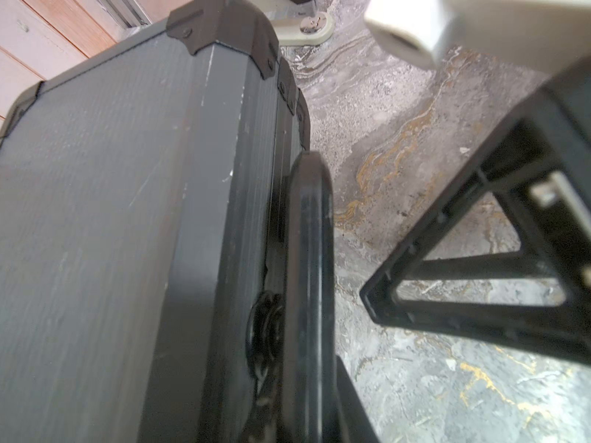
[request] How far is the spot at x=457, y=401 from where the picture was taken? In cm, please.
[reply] 14.0 cm
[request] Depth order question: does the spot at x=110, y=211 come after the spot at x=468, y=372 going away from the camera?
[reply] no
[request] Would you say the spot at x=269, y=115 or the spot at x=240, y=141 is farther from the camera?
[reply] the spot at x=269, y=115
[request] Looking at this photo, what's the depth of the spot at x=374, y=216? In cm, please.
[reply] 18.9 cm
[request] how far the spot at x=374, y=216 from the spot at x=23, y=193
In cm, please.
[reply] 23.1 cm
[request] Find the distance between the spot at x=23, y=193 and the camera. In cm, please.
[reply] 16.1 cm
